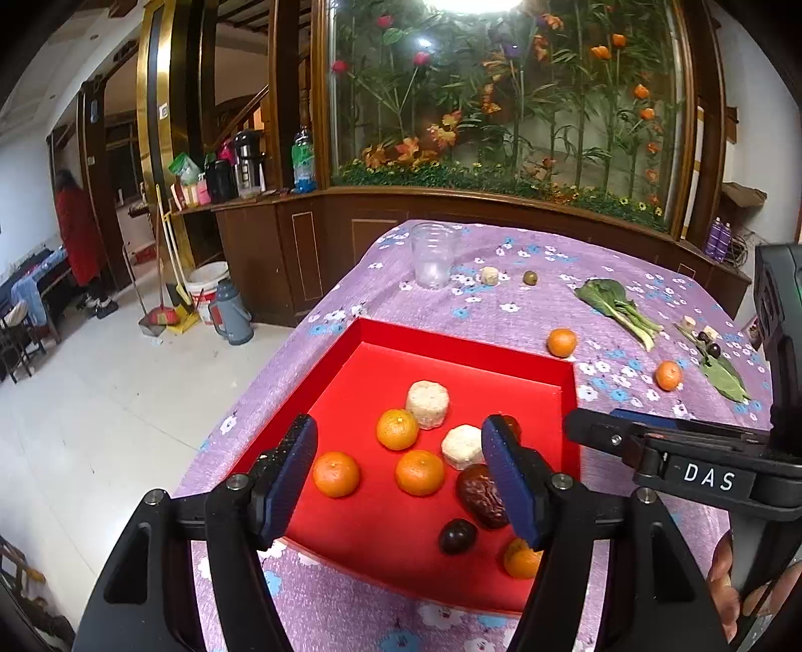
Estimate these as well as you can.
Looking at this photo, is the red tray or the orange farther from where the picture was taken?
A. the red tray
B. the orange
A
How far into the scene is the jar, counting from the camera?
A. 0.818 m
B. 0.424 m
B
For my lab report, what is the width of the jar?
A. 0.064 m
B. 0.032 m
A
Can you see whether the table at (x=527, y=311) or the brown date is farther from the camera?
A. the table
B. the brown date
A
